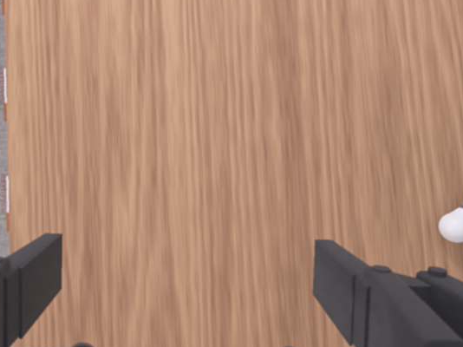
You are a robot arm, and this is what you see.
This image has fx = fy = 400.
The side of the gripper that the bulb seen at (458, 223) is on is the right.
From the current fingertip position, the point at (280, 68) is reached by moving 0.104 meters to the right, 0.115 meters up and 0.326 meters forward.
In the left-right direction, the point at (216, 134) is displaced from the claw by 0.030 meters to the right.
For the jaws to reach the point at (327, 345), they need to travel 0.150 meters to the right, 0.191 meters down and 0.285 meters forward.
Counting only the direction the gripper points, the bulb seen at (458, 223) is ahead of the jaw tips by 0.256 meters.
